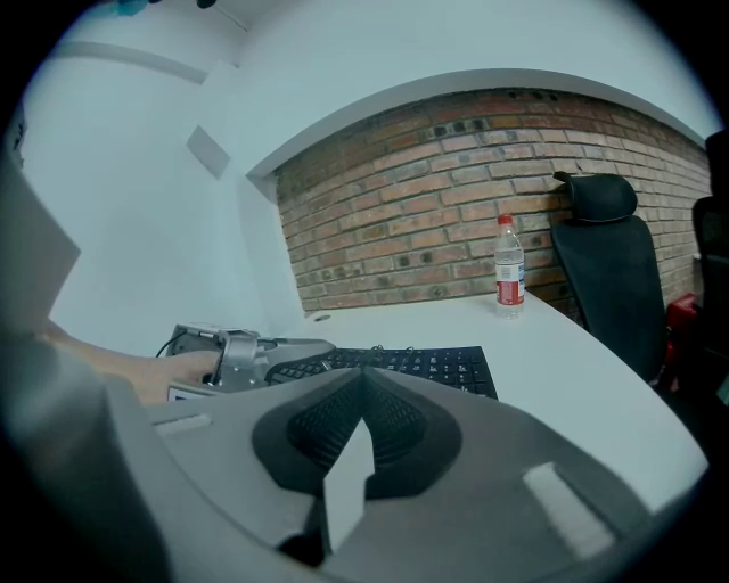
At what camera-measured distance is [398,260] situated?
0.612 metres

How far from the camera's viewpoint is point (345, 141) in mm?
575

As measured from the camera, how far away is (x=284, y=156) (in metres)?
0.594

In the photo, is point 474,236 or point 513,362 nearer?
point 513,362

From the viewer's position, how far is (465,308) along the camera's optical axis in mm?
469

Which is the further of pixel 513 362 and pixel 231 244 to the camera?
pixel 231 244

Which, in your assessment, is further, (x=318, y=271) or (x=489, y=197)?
(x=318, y=271)

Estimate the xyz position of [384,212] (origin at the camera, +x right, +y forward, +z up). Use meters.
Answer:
(0.071, 0.592, 0.273)

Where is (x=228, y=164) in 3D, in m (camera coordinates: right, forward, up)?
(-0.626, 0.565, 0.567)

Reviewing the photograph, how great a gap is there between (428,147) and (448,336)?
61.1cm

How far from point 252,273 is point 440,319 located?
71.6cm

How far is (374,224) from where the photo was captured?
617mm

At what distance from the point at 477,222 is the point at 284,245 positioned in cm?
82.5

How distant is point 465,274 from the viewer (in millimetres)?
537

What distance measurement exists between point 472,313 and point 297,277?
73.8 centimetres

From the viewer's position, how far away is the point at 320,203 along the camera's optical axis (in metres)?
0.677

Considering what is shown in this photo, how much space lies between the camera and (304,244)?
750mm

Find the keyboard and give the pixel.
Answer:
(422, 366)
